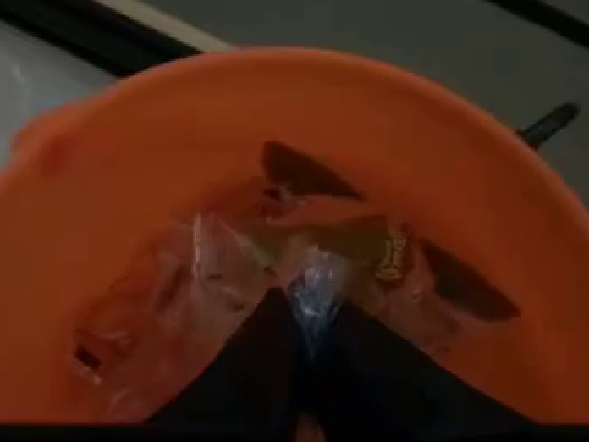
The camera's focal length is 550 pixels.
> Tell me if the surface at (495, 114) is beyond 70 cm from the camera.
yes
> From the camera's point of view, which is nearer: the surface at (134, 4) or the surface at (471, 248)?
the surface at (471, 248)
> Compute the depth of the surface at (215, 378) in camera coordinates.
approximately 6.9 cm
